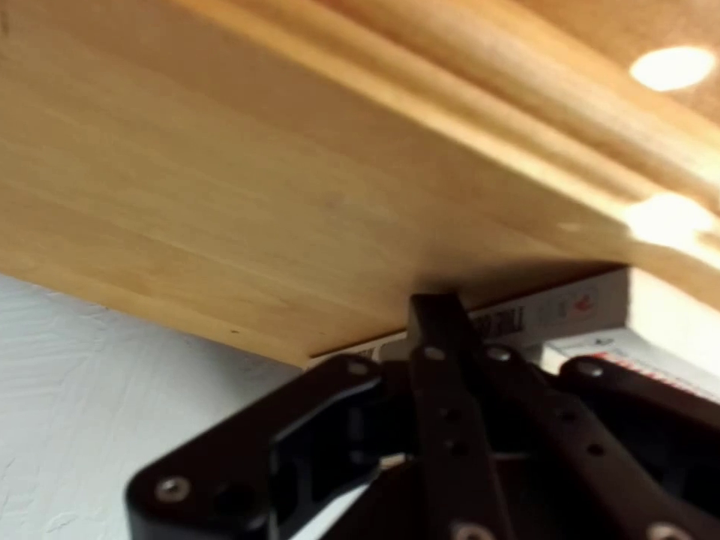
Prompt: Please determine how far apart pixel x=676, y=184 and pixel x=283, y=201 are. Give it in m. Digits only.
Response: 0.085

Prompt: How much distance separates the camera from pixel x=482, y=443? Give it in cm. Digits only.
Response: 9.1

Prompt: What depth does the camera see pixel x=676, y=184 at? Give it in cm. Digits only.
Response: 11.4

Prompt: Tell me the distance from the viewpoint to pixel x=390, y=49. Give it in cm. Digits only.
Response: 9.3

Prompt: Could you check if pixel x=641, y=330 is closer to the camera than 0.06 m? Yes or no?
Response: No

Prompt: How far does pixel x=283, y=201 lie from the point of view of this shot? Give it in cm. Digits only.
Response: 13.7

